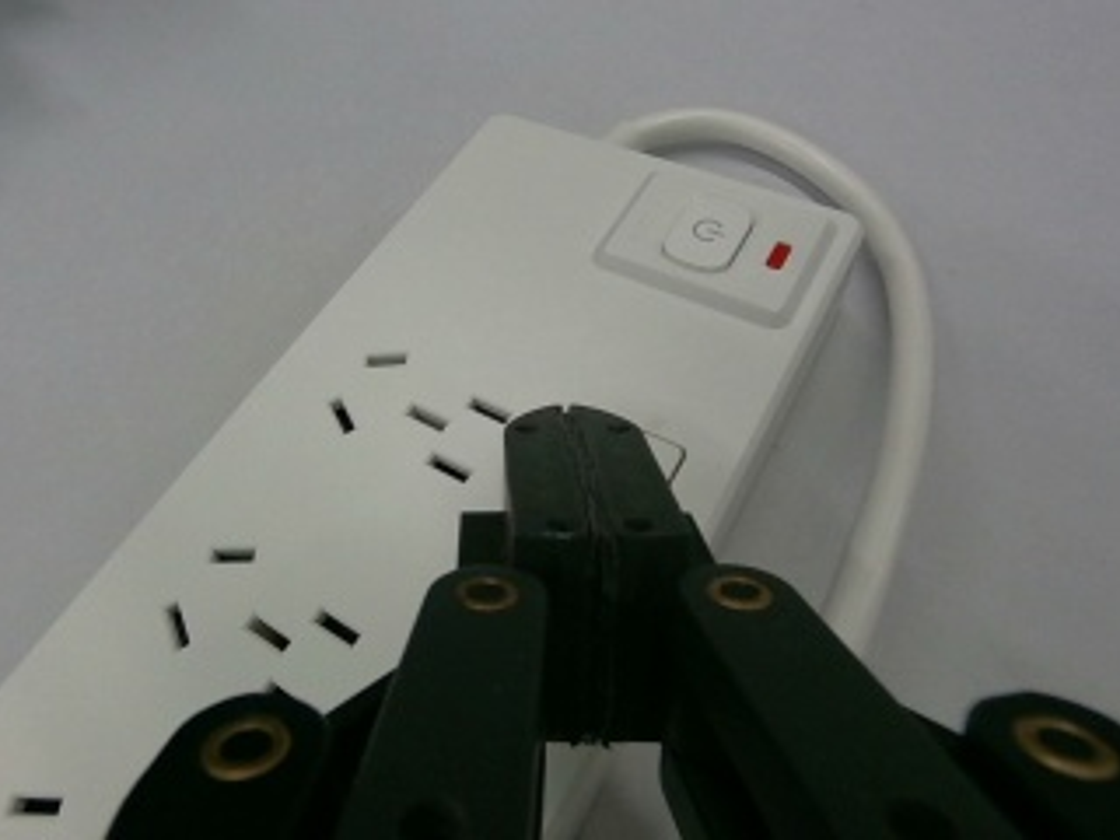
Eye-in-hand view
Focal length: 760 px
1. Measure the width of the power button from the image. Tell me briefly.
The power button is approximately 1.2cm in width.
2. Give the depth of the power strip at (600,278) relative to the camera. Tell me briefly.
The power strip at (600,278) has a depth from the camera of 14.5cm.
3. how far the power button at (708,236) from the power strip at (600,278)
Tell me briefly.
Between the power button at (708,236) and the power strip at (600,278), the distance is 2.2cm.
